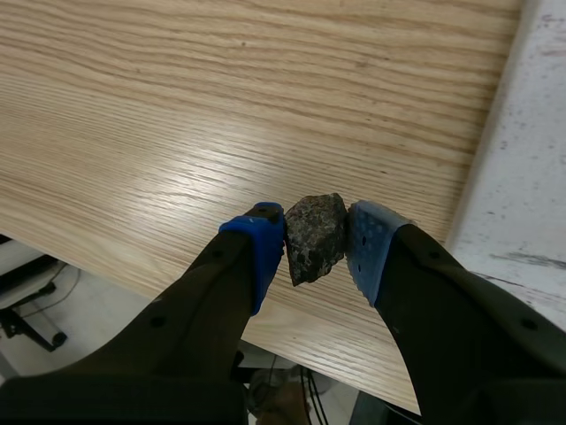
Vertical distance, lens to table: 4.9 inches
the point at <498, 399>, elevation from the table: 3.1 inches
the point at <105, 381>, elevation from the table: 4.0 inches
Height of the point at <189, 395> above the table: 3.8 inches
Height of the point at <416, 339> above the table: 1.5 inches
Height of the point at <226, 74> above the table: 0.0 inches
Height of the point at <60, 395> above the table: 4.2 inches
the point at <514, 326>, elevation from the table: 2.2 inches
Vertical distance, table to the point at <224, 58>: 0.0 inches
